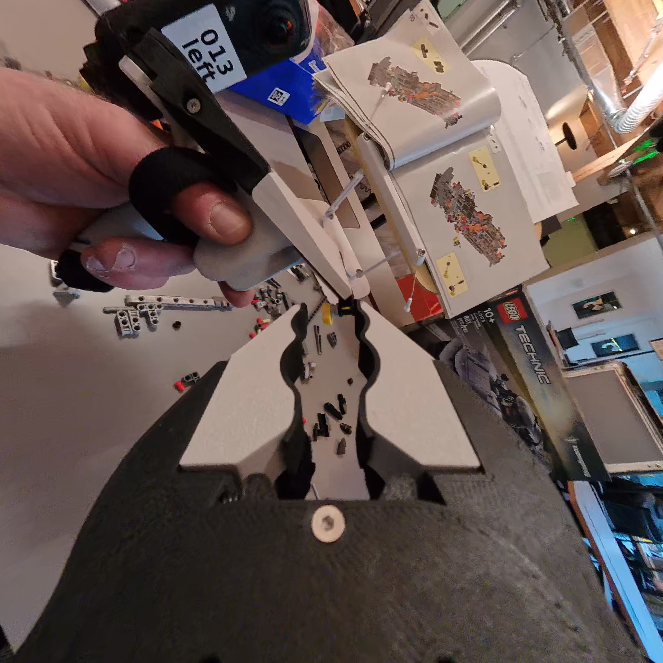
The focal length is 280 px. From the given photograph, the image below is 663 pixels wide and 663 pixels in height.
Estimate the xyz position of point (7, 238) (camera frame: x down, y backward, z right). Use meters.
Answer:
(-0.045, -0.136, -0.159)

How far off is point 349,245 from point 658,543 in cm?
496.7

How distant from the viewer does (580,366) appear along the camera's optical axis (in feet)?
2.40

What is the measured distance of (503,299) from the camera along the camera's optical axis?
0.51m

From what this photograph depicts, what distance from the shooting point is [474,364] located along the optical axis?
1.871ft

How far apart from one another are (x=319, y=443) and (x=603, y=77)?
25.106ft

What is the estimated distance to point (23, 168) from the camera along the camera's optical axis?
11.5cm

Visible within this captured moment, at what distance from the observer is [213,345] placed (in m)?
0.32

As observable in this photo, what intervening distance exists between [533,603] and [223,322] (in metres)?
0.34

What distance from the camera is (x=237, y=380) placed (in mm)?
85

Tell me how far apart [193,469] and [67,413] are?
9.36 inches

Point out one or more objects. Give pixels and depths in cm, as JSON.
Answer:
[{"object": "stand", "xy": [410, 243], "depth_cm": 42.0}, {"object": "grey beam assembly", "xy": [162, 307], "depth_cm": 28.7}]

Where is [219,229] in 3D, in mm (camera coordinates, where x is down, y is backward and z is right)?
(-46, -125, -50)

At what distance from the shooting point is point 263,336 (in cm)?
10.4

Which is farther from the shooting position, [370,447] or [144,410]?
[144,410]

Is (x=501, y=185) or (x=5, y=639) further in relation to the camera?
(x=501, y=185)

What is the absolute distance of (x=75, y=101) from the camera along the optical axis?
0.11 metres

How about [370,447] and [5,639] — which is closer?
[370,447]
